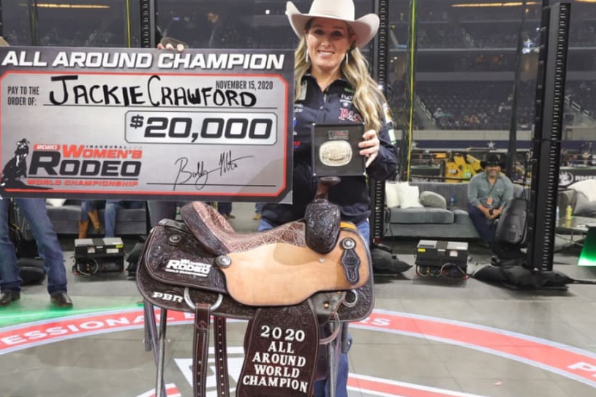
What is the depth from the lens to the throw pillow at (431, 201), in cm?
680.5
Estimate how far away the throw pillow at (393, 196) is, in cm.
678.5
